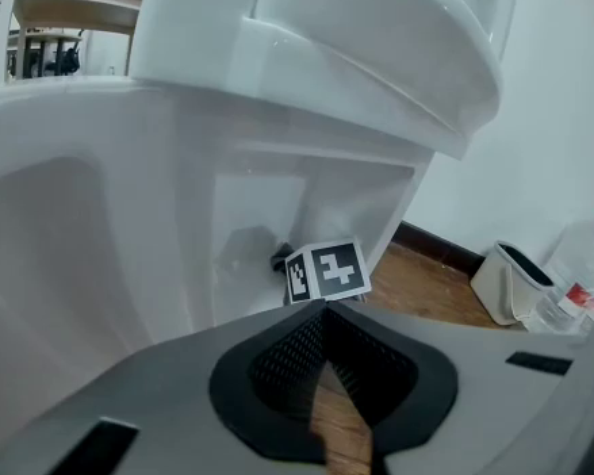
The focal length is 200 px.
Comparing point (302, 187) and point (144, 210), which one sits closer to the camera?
point (144, 210)

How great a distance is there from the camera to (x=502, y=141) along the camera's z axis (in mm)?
400

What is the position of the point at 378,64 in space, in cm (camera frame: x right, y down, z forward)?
(2.9, -6.5, 5.5)

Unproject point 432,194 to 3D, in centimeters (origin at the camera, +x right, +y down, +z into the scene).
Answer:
(46.6, -13.7, 59.7)

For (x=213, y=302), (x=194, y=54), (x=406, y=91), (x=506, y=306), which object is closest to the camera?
(x=194, y=54)

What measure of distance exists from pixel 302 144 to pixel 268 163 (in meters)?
0.20

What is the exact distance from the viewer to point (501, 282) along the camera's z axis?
48.3 cm

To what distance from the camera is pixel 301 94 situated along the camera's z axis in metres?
0.06

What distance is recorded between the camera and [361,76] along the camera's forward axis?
60 mm

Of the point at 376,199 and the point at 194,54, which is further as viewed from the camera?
the point at 376,199

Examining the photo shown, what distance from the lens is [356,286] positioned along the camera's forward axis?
8.28 inches

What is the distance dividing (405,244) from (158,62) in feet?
2.70

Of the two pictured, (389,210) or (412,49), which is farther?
(389,210)

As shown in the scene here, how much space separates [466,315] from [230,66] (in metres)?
0.80

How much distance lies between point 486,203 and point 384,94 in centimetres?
75.6

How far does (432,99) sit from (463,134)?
10.2 cm

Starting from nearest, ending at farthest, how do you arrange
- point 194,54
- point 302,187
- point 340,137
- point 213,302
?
point 194,54
point 340,137
point 213,302
point 302,187

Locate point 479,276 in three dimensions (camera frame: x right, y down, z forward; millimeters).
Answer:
(654, 176, 579)

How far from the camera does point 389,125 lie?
8.5 cm

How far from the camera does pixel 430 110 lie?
0.09 metres

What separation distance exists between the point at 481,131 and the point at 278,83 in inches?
29.10

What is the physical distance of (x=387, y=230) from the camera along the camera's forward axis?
0.920 ft

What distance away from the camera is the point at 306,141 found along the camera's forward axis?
0.401 feet
